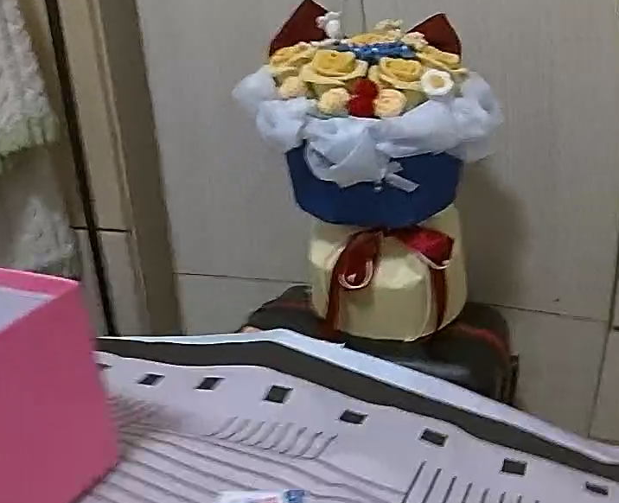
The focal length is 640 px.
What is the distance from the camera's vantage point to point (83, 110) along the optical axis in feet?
3.89

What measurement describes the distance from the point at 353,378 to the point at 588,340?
580 mm

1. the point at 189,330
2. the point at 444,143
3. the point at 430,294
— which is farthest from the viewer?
the point at 189,330

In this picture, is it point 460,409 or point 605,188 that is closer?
point 460,409

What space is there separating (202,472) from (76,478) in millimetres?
71

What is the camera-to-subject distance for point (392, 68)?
0.65 metres

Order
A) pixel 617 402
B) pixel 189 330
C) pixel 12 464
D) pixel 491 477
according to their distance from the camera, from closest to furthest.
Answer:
pixel 12 464 < pixel 491 477 < pixel 617 402 < pixel 189 330

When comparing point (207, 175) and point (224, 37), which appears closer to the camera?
point (224, 37)

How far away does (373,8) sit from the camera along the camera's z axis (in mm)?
847

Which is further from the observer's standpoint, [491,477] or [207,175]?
[207,175]

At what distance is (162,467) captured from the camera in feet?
1.12

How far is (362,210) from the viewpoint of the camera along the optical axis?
0.69 meters

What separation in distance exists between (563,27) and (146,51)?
0.62 meters

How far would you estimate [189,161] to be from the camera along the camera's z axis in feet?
3.34

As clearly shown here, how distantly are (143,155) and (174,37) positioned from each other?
0.35 metres

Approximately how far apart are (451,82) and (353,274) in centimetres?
24.7

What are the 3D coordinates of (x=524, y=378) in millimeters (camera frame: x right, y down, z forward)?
(332, 175, 934)

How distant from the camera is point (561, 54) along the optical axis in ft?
2.56

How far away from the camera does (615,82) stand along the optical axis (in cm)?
76.5

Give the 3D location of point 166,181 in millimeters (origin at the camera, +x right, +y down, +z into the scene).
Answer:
(-230, -118, 1046)

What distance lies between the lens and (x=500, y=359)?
773 mm

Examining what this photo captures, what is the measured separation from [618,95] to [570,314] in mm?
316

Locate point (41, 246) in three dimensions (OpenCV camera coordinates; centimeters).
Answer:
(-53.6, -2.2, 123.2)
